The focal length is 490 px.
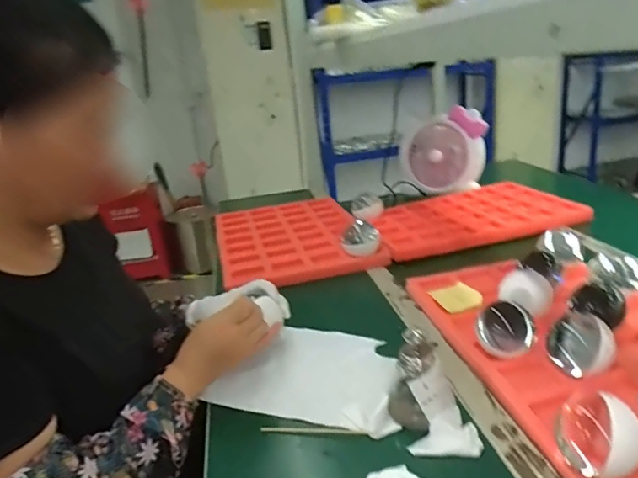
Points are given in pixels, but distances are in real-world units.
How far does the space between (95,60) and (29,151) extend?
129 mm

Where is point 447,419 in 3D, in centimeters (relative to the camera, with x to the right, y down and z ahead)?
(14.2, 20.1, 53.0)

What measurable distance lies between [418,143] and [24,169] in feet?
3.658

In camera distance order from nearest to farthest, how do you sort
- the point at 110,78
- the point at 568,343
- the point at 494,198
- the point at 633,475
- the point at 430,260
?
the point at 633,475 < the point at 110,78 < the point at 568,343 < the point at 430,260 < the point at 494,198

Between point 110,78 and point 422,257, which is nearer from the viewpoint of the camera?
point 110,78

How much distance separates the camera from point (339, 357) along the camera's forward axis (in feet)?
2.312

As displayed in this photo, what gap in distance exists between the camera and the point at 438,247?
1009 mm

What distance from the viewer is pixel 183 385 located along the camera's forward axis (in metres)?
0.628

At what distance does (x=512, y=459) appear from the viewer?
0.485 metres

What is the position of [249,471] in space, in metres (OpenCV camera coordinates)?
(-0.073, 0.252, 0.534)

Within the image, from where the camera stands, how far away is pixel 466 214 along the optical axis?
3.821ft

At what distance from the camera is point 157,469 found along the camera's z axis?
598mm

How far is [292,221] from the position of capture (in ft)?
4.076

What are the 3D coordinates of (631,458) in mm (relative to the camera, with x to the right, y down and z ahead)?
(284, 200, 420)

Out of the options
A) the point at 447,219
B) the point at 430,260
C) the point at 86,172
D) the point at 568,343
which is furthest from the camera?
the point at 447,219

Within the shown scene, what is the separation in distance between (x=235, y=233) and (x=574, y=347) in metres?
0.826

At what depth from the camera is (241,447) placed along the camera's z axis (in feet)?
1.836

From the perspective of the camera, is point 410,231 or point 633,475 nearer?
point 633,475

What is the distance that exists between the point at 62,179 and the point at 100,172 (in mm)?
50

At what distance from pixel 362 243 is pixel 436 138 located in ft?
1.961

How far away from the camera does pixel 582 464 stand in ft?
1.465

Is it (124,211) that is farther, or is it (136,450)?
(124,211)

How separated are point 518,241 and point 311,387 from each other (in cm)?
58.0
